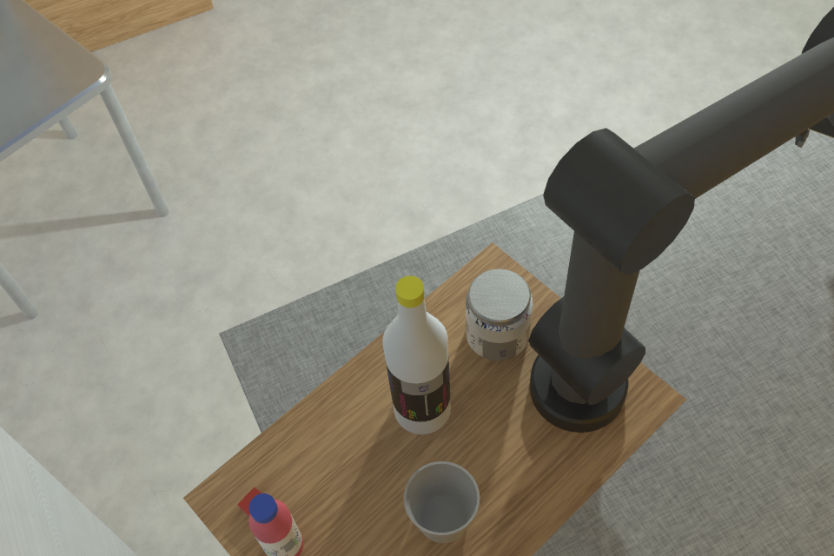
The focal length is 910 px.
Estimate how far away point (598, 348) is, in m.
1.050
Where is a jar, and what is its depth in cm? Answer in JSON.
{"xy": [498, 314], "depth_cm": 116.8}
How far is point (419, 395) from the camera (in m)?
1.100
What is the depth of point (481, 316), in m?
1.170
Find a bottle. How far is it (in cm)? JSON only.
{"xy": [417, 361], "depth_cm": 103.6}
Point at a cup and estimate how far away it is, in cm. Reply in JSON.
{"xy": [441, 500], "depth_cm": 114.5}
